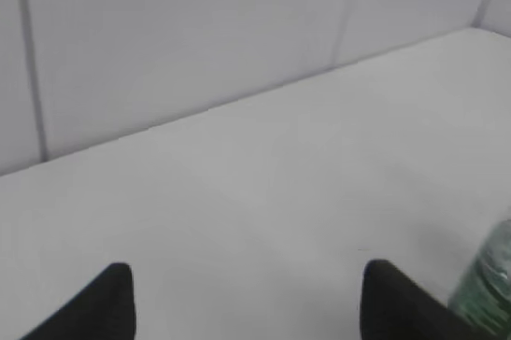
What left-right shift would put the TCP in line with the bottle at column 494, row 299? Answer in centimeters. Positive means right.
13.1

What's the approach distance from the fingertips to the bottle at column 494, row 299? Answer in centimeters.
10.2

